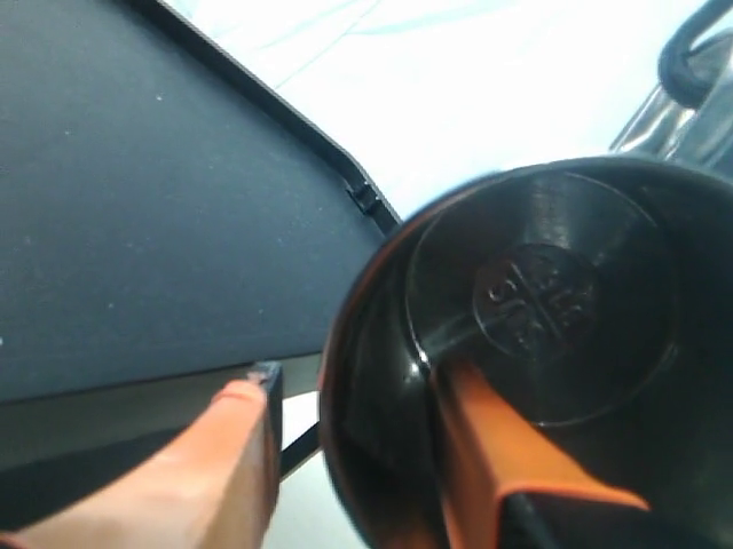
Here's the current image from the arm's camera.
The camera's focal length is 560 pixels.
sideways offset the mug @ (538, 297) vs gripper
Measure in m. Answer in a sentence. My estimate is 0.040m to the right.
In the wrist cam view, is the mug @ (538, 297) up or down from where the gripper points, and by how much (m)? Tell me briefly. 0.017m up relative to the gripper axis.
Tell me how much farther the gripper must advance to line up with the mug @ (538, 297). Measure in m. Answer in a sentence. I'd say 0.015m.
